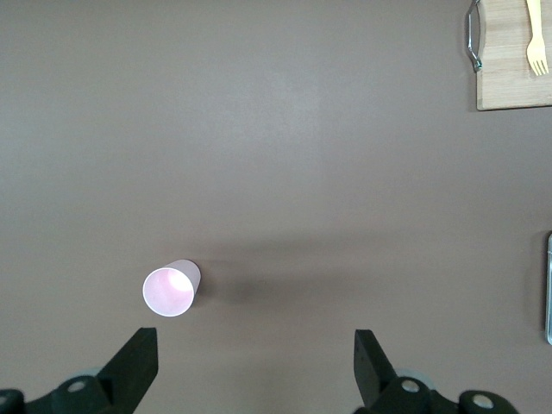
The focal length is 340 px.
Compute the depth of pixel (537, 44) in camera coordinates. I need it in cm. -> The range from the camera to pixel (537, 44) is 51.1 centimetres.
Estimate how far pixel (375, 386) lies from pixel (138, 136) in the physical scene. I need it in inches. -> In the real scene, pixel (138, 136) and pixel (375, 386) are separated by 21.0 inches, point to point.
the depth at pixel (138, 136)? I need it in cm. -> Relative to the camera, pixel (138, 136) sits at a depth of 54.3 centimetres.
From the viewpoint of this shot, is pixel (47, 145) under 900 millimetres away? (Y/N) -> Y
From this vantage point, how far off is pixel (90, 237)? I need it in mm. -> Relative to the camera, pixel (90, 237) sits at a depth of 568 millimetres.
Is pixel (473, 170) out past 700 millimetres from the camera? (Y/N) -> N
